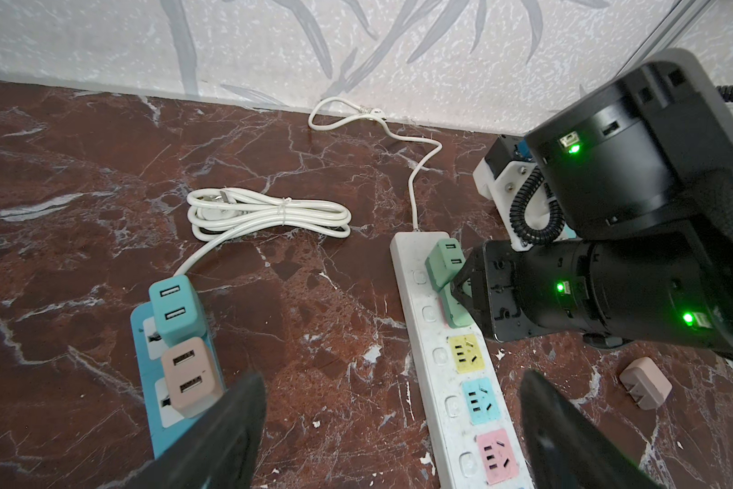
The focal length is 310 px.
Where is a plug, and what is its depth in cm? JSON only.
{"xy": [178, 313], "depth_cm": 22.7}
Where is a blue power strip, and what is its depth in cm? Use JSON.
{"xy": [148, 365], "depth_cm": 24.1}
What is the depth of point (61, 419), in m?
0.232
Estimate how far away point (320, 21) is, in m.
0.452
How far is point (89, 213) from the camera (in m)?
0.322
